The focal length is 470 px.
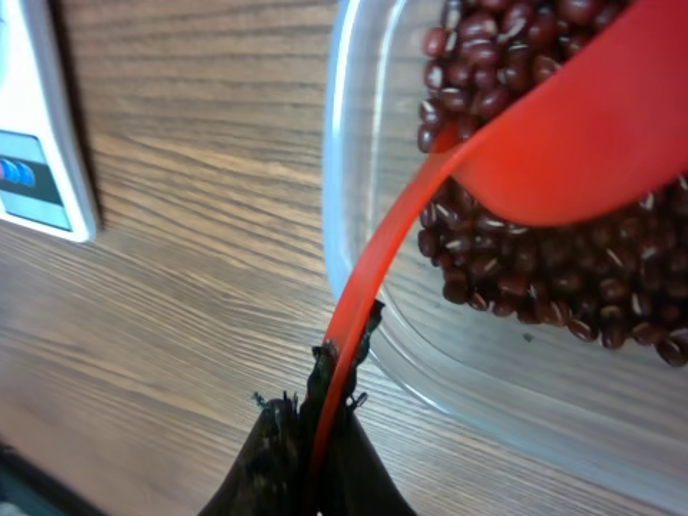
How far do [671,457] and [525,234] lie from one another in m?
0.112

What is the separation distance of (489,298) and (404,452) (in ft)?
0.417

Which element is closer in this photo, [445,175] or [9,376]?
[445,175]

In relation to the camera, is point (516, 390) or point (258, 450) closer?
point (258, 450)

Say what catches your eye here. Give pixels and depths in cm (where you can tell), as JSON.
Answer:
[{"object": "clear tub", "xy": [347, 215]}, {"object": "red scoop", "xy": [584, 129], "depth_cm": 10.7}, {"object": "beans", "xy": [555, 287], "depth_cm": 12.3}]

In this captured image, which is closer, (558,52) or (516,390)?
(558,52)

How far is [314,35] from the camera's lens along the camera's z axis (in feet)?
0.542

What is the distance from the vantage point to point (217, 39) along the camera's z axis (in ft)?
0.599

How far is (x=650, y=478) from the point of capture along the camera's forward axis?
175 mm

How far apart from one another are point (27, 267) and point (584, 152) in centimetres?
34.8

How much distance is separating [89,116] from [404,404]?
21.1 cm

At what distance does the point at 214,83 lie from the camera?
19.1 centimetres

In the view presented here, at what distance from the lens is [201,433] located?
0.298 m

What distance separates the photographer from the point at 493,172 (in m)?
0.116

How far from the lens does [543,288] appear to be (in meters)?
0.124

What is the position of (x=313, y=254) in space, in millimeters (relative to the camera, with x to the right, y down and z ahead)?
(-14, -2, 203)

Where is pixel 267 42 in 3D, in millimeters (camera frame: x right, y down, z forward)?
(-29, -82, 174)

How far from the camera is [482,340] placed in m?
0.183
